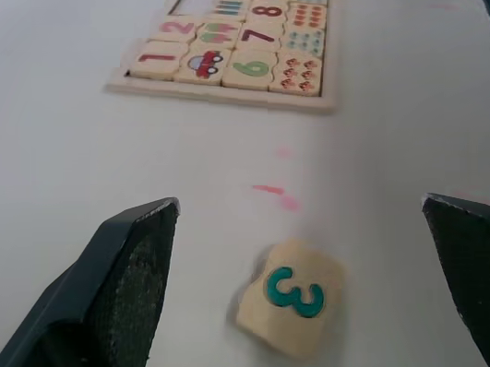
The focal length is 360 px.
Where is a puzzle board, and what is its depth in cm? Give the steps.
Location: (245, 36)
Endpoints: (154, 22), (337, 41)
Span in pixels = √((337 − 154)² + (41 − 22)²) = 184 px
Actual span ≈ 12.7 cm
Depth = focal length × actual span ÷ span in pixels = 360 × 12.7 ÷ 184 = 24.8 cm
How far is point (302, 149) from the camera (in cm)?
17.8
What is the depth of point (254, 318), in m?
0.122
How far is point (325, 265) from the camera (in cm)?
13.6
